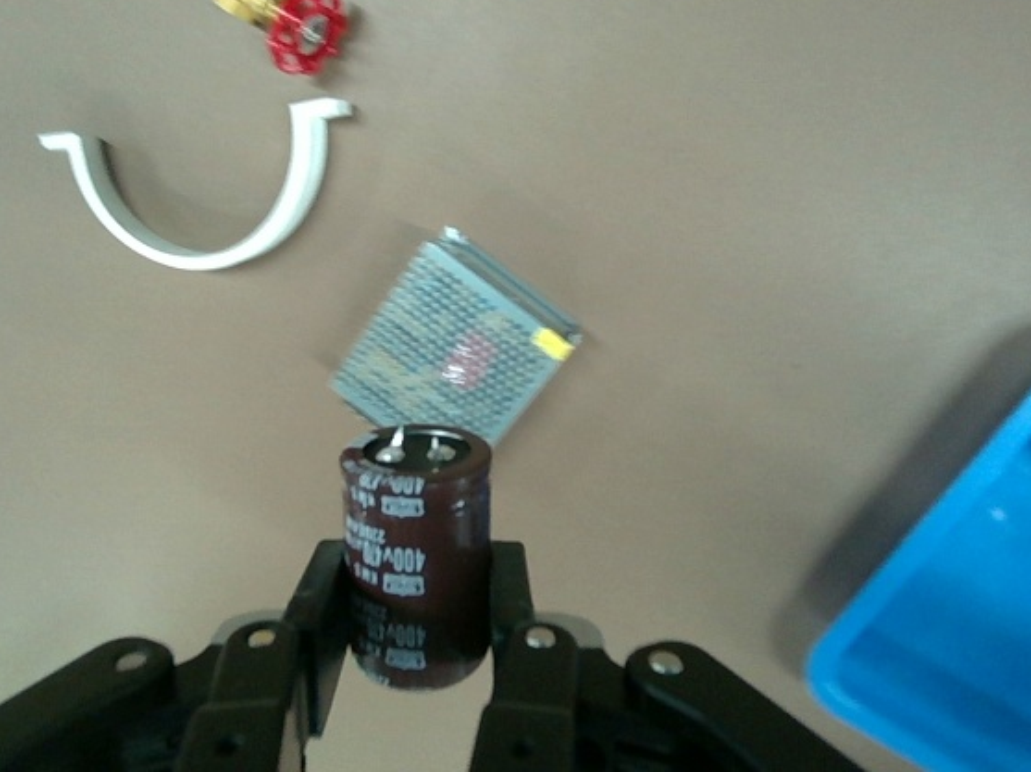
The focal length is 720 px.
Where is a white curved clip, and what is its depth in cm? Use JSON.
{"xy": [195, 258], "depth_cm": 45.0}
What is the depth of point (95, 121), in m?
0.462
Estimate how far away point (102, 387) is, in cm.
50.9
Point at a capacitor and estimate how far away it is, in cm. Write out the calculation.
Position in the image: (417, 548)
Edges: (415, 424), (415, 685)
Size in pixels = 685 - 424 = 261 px
True size: about 5.0 cm
Depth = focal length * true size / size in pixels = 720 * 5.0 / 261 = 13.8 cm
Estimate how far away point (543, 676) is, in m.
0.106
